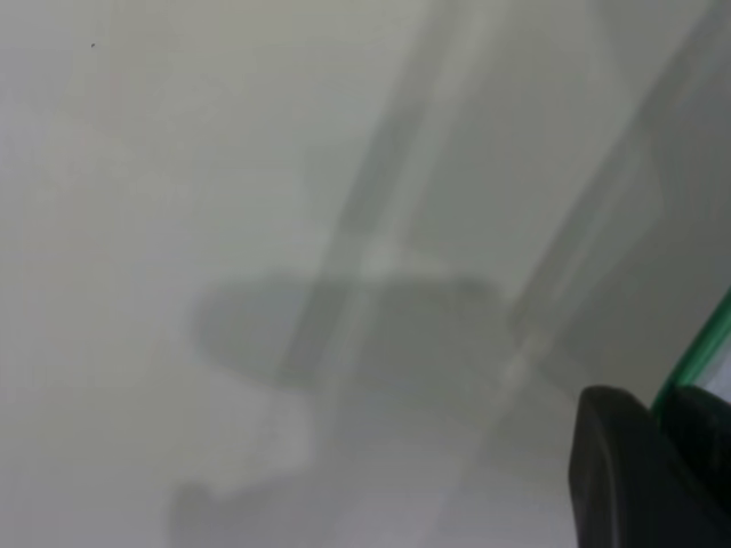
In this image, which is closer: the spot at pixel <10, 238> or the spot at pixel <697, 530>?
spot at pixel <697, 530>
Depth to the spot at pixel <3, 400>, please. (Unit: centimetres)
19.3
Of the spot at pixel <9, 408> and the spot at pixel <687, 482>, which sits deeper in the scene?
spot at pixel <9, 408>
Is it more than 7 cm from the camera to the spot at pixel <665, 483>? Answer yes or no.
yes
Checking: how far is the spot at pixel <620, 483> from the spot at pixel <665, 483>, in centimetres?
0.6
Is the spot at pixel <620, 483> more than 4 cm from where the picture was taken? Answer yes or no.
yes
